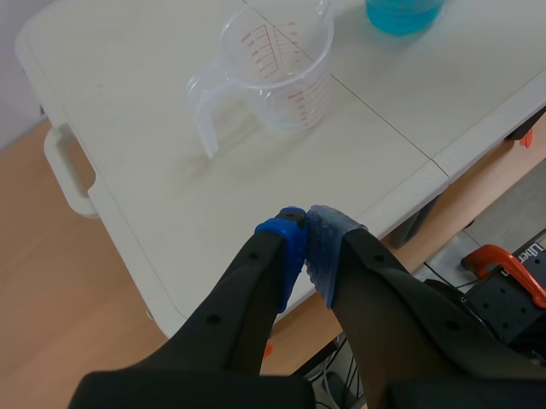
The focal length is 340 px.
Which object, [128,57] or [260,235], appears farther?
[128,57]

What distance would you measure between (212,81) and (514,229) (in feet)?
3.93

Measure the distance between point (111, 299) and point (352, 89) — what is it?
477 mm

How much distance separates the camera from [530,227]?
3.587 feet

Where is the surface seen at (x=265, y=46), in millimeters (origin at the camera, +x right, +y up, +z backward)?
(-9, 146, -295)

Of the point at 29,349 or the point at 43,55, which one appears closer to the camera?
the point at 43,55

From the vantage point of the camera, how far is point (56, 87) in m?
0.41

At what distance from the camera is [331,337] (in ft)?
1.50

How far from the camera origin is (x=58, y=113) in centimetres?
39.5

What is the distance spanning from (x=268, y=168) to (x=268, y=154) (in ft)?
0.05

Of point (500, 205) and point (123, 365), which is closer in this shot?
point (123, 365)

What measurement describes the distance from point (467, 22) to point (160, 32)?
0.35 metres

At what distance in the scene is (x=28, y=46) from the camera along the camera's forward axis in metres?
0.45

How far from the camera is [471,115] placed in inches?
11.59

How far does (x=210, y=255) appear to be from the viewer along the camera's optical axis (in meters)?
0.29

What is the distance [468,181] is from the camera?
1.623ft

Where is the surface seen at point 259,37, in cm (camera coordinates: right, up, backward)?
(-1.4, 15.1, -29.0)

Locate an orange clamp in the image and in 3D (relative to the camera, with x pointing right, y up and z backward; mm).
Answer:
[503, 264], at (290, -68, -422)
